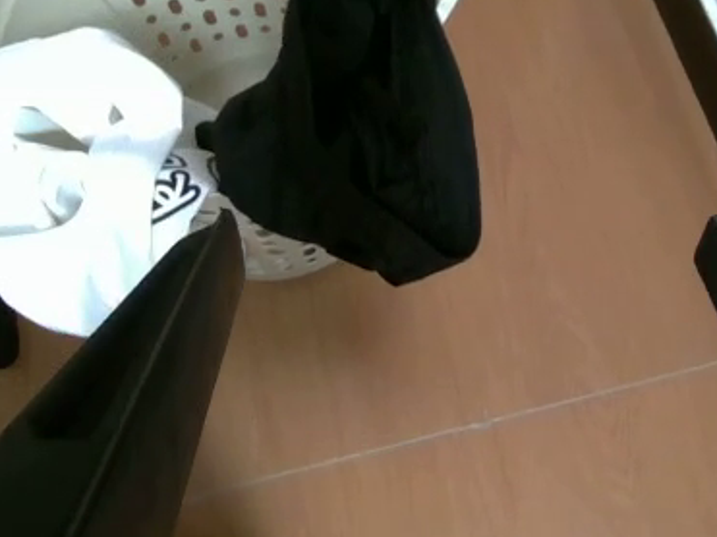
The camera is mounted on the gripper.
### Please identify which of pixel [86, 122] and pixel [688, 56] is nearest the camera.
pixel [86, 122]

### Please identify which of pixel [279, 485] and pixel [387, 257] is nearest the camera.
pixel [387, 257]

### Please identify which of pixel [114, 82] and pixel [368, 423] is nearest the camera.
pixel [114, 82]

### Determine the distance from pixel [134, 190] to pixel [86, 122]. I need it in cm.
10.5

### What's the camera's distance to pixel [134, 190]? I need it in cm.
46.6

